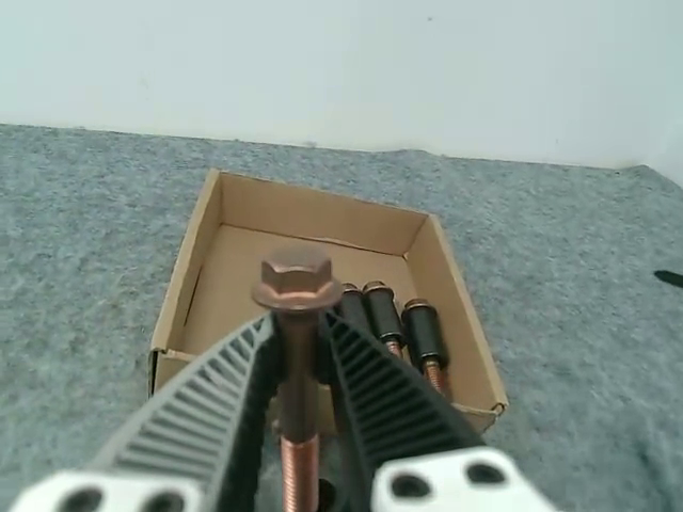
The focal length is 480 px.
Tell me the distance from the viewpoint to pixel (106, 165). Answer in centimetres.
39.1 cm
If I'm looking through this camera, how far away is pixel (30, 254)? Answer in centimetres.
29.0 cm
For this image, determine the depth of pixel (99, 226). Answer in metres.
0.325 m
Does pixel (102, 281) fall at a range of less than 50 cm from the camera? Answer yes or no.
Yes
